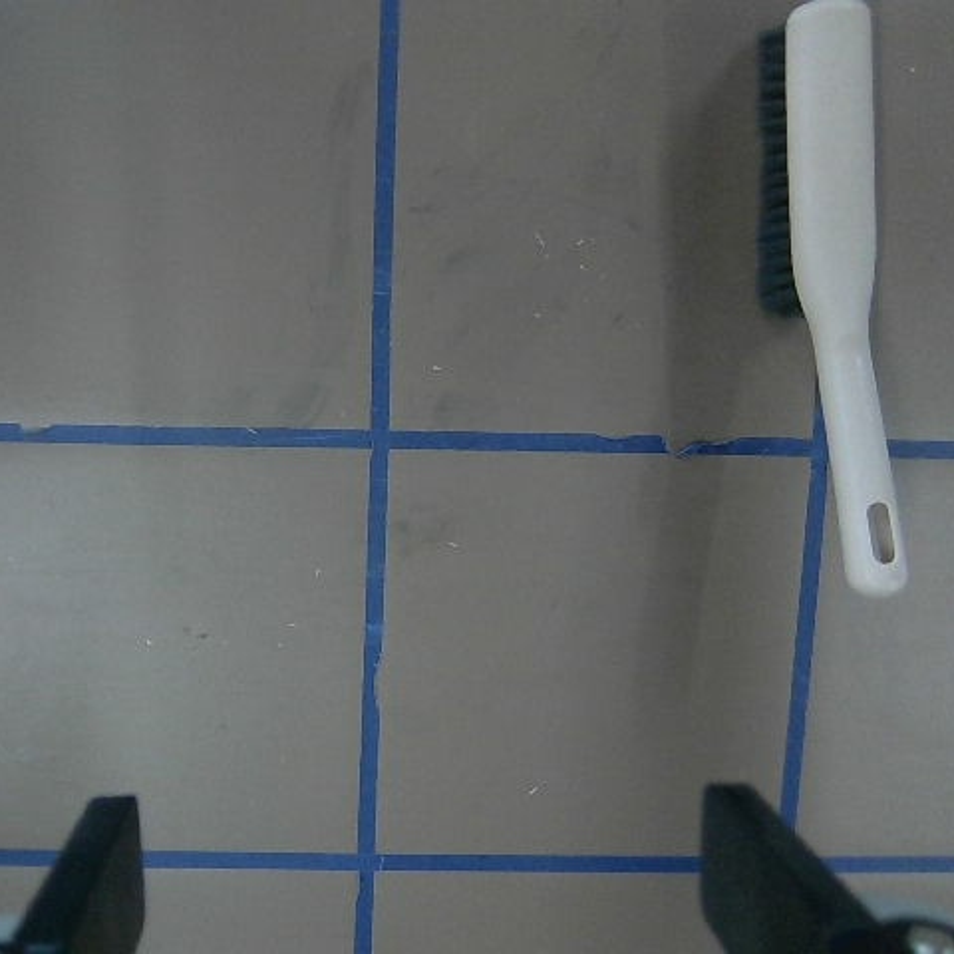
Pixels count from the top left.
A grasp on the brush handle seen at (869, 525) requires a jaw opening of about 2.5cm.
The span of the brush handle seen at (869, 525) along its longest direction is 11.9cm.
